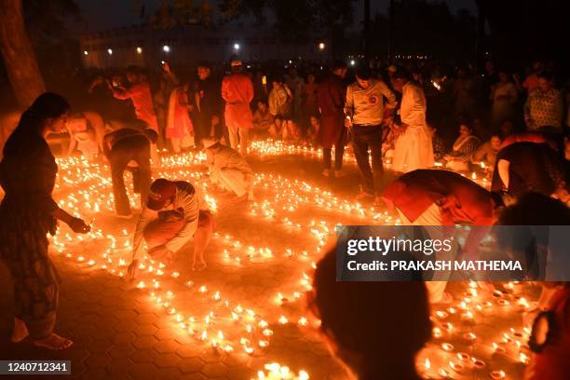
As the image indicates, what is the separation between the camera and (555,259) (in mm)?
3150

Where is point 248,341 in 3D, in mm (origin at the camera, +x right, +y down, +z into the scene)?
(-297, 1224, 3945)

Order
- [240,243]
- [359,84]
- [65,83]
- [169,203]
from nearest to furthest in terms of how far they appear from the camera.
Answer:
1. [169,203]
2. [240,243]
3. [359,84]
4. [65,83]

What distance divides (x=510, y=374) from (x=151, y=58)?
145ft

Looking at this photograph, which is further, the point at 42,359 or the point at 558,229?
the point at 42,359

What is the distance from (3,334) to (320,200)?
4640 millimetres

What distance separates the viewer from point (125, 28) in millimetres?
47750

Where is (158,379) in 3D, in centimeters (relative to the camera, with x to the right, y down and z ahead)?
(-92, 138, 356)

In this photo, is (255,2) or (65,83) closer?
(65,83)

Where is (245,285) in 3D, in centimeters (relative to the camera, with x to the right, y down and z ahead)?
(-40, 97, 495)

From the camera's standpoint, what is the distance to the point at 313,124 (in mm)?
11727

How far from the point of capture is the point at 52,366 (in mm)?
3699

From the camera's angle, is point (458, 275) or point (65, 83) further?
point (65, 83)

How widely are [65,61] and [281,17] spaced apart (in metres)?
16.9

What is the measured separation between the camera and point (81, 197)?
795cm

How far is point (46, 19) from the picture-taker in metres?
23.1

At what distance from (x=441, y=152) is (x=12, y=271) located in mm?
8168

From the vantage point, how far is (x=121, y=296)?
478cm

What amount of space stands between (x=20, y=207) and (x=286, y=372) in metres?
2.25

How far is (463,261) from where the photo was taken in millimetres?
4484

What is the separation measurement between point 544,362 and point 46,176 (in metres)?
3.33

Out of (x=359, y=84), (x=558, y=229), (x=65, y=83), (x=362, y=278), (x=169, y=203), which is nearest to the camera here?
(x=362, y=278)

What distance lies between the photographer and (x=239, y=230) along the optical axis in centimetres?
645
